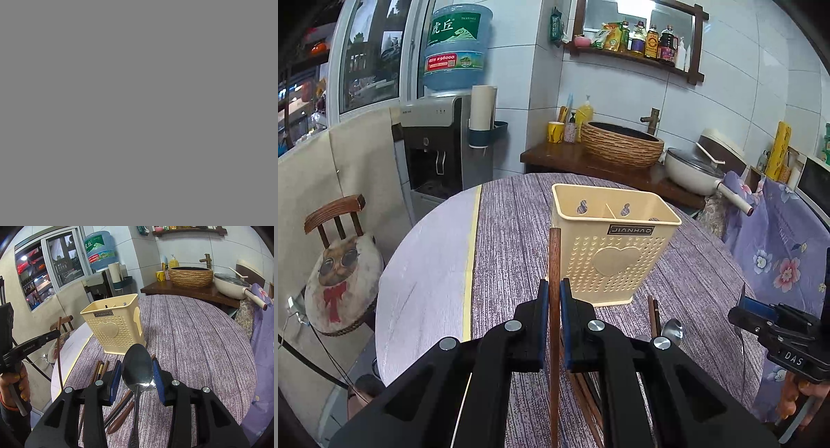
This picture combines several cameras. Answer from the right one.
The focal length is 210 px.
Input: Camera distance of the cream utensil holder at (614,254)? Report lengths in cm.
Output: Maybe 22.0 centimetres.
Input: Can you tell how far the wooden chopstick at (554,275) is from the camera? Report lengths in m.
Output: I'd say 0.115 metres.
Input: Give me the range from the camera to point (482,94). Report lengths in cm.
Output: 56.5 centimetres from the camera.
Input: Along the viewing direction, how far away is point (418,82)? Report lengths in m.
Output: The camera is 0.626 metres from point (418,82).
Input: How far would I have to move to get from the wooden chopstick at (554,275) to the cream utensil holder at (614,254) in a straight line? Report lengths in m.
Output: That's roughly 0.123 metres.
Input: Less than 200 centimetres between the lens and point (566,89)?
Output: Yes.
